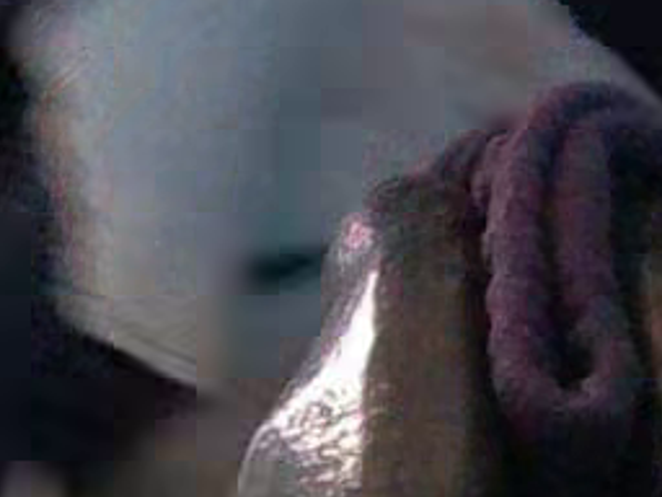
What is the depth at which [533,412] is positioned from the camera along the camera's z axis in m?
0.062

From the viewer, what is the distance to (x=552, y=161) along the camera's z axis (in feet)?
0.252

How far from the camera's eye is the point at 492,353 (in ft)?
0.215

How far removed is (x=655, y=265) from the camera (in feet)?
0.226

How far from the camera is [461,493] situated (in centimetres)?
5.7

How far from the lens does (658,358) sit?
63 mm

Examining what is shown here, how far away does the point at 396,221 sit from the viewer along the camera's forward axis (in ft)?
0.246

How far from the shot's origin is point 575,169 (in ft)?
0.245

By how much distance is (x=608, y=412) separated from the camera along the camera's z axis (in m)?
0.061
